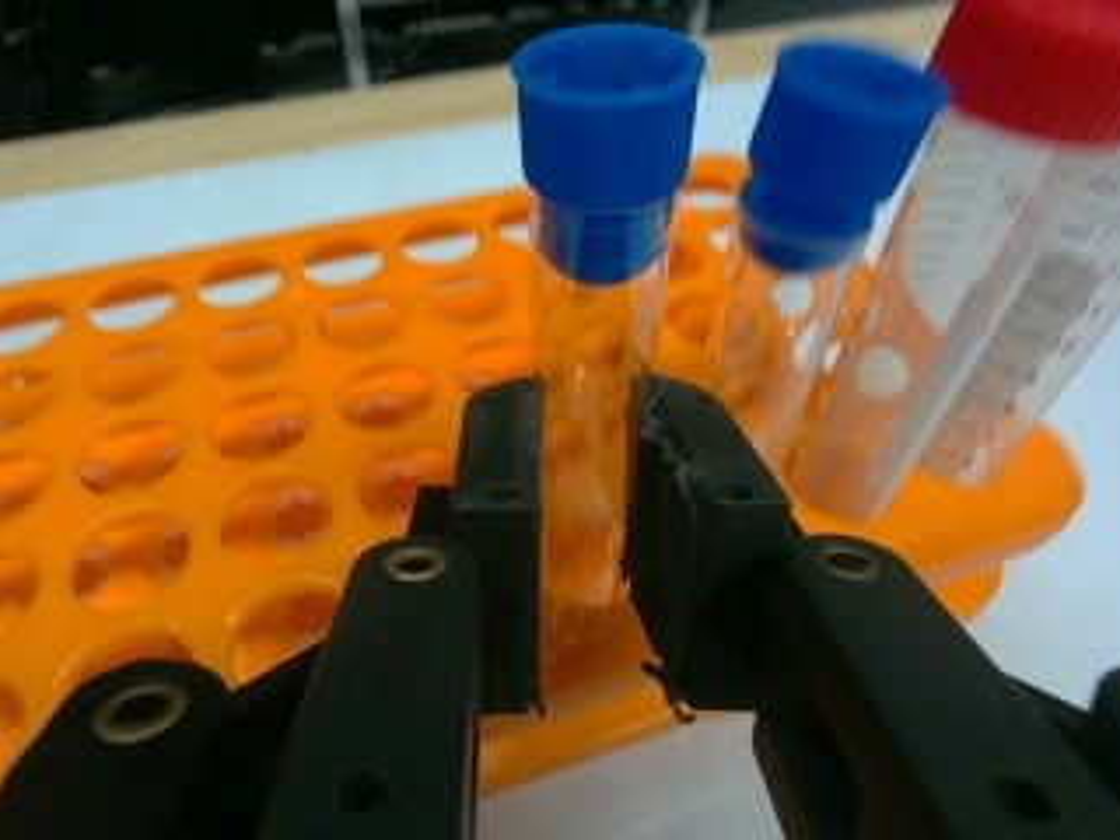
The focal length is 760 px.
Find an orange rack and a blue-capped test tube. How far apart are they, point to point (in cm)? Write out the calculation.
Orange rack: pixel (99, 456), depth ~ 13.5 cm
Blue-capped test tube: pixel (852, 106), depth ~ 6.8 cm
Offset in the image plane ~ 11.0 cm
Depth offset = 13.5 - 6.8 = 6.7 cm
Total distance = sqrt(offset in the image plane**2 + depth offset**2) = sqrt(11.0**2 + 6.7**2) = 12.9 cm
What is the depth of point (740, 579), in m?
0.075
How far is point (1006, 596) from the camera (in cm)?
16.4
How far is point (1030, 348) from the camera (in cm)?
10.7
